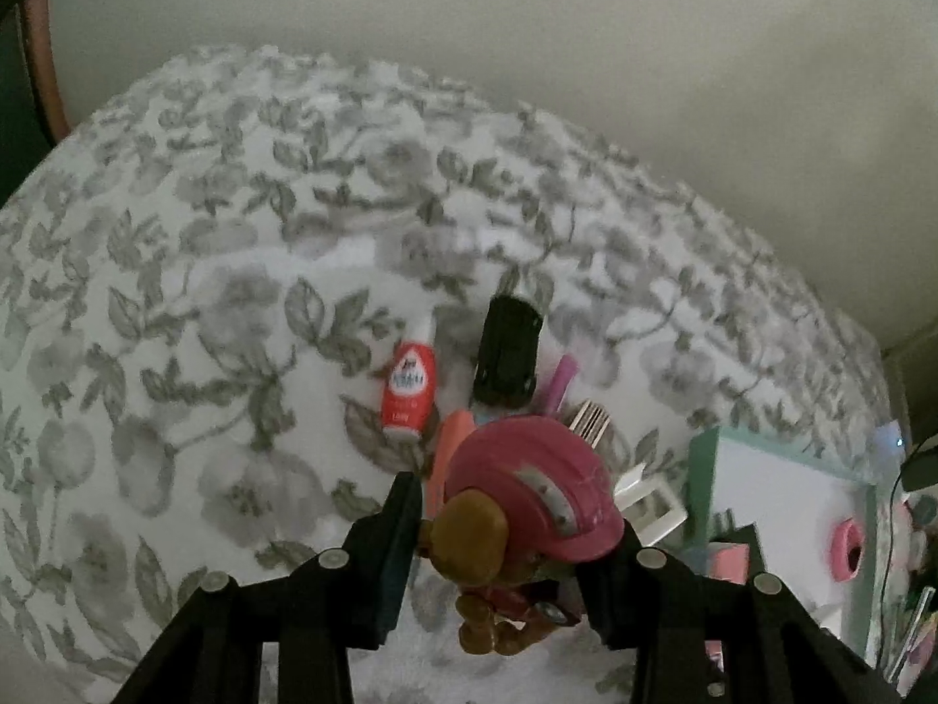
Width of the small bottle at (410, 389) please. approximately 2.5 centimetres
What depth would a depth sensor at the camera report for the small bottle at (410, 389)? approximately 21.0 centimetres
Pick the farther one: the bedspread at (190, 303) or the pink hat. the bedspread
